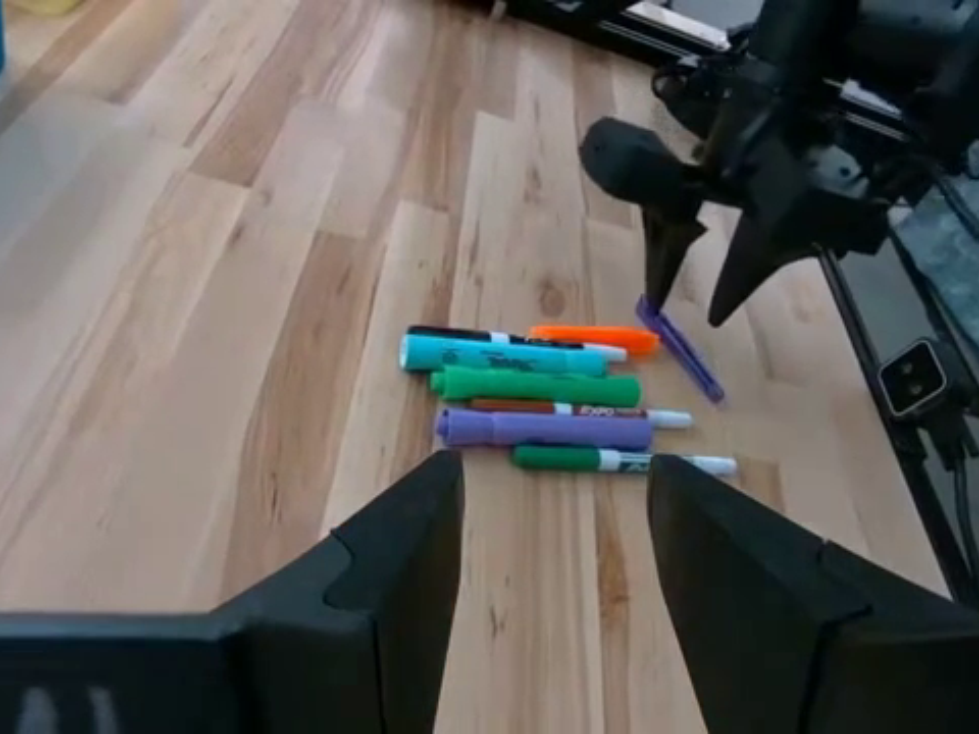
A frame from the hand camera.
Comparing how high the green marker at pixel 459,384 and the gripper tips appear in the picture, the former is higher.
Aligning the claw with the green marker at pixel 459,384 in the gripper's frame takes 4 cm left and 7 cm down.
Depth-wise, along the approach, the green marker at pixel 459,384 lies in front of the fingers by 23 cm.
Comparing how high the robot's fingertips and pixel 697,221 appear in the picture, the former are lower.
